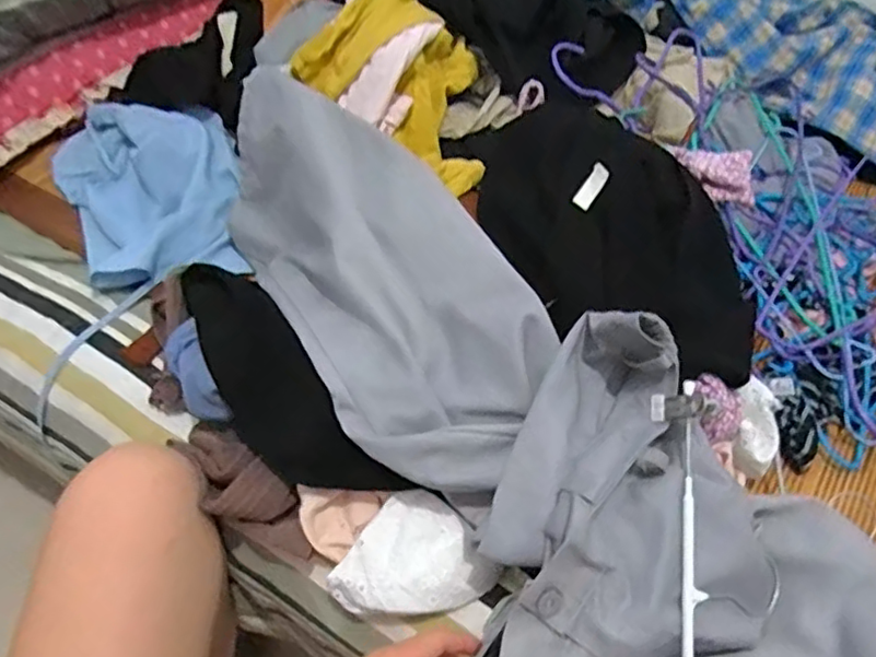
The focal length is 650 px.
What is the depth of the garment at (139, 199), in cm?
82.3
